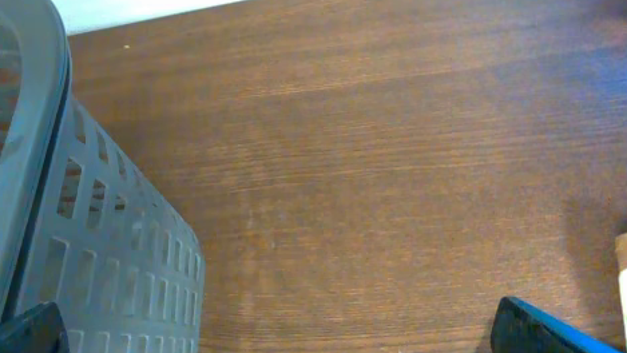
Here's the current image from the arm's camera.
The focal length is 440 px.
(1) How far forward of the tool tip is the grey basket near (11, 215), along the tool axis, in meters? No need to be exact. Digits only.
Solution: 0.05
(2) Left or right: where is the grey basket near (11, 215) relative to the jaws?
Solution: left
